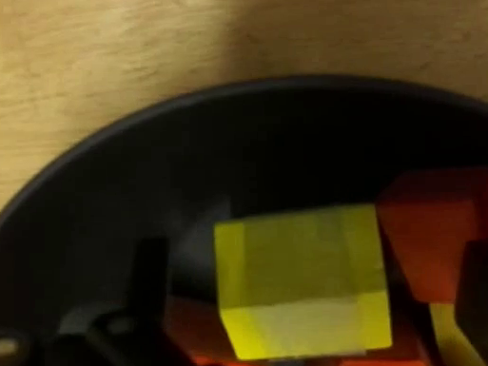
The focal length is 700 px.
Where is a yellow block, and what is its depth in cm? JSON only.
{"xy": [302, 280], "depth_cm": 15.3}
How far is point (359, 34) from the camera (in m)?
0.182
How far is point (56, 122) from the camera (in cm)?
20.4
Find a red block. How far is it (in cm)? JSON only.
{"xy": [434, 234], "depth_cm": 15.7}
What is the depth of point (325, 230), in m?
0.157
